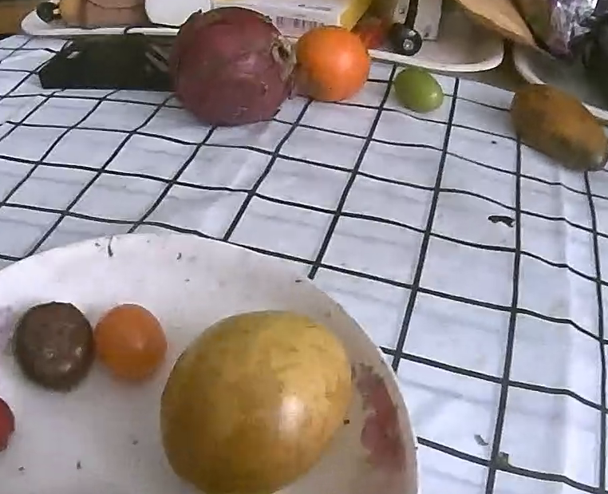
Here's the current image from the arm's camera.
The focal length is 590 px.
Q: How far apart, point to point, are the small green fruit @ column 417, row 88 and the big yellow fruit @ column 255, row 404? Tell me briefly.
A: Just about 28cm.
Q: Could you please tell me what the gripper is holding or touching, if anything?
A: Nothing that can be seen.
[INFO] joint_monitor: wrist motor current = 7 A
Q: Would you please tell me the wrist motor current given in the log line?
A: 7 A
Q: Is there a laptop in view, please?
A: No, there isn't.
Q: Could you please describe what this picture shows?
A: Various fruits and a red onion are arranged on a plate and on a white tablecloth with a dark grid pattern, with more items on dishes in the background.
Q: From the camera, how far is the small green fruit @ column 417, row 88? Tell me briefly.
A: 39cm, roughly.
